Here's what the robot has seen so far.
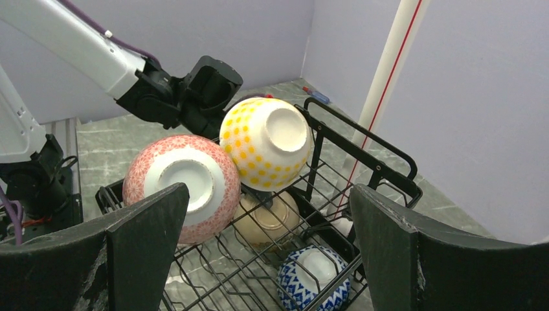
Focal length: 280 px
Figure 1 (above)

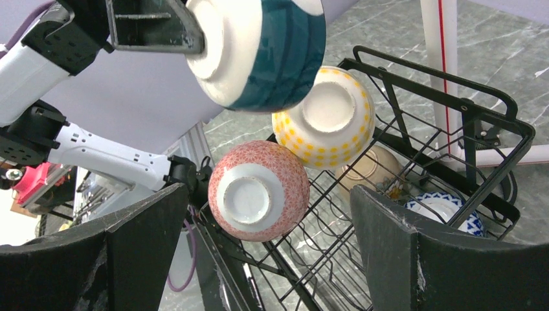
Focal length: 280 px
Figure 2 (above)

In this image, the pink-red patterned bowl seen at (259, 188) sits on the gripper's left.
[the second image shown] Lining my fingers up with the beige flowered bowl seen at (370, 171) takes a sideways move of 14.3 centimetres to the right.
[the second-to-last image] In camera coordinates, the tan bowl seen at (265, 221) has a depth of 41.7 centimetres.
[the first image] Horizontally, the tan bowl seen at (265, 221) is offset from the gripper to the left.
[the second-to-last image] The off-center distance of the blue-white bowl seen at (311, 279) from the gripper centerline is 5.0 centimetres to the right.
